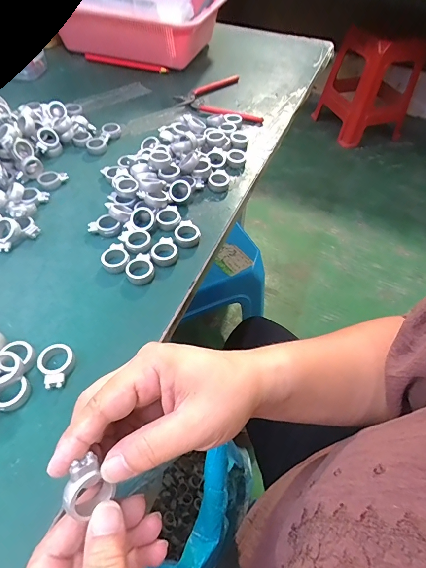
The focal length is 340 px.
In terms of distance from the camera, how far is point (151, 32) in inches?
21.75

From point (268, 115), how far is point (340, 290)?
0.871 m

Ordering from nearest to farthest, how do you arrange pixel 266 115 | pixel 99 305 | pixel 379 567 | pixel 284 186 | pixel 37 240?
pixel 379 567, pixel 99 305, pixel 37 240, pixel 266 115, pixel 284 186

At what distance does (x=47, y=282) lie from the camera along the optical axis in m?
0.322

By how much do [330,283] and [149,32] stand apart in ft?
3.210

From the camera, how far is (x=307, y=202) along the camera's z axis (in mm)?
1528

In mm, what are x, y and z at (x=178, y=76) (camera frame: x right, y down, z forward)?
(-60, -362, 597)

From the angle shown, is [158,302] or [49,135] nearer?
[158,302]

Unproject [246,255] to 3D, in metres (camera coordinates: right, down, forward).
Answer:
(0.068, -0.057, 0.690)

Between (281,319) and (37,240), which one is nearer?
(37,240)

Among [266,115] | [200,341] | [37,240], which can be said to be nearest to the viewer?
[37,240]

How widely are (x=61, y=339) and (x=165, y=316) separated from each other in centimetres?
8.8

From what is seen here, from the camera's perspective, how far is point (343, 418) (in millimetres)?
279

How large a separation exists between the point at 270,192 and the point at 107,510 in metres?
1.472

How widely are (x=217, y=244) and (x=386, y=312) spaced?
41.96 inches

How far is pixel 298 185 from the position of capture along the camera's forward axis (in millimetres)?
1573

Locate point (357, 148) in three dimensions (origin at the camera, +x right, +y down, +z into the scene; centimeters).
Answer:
(72.0, -67.8, 171.3)

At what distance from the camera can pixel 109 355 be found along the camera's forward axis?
0.281 m

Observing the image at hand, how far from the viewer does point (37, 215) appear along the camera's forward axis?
1.244ft

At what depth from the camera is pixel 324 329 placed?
3.774 ft

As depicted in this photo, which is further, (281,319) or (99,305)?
(281,319)

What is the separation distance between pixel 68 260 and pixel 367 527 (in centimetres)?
31.2

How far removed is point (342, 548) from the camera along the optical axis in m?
0.177
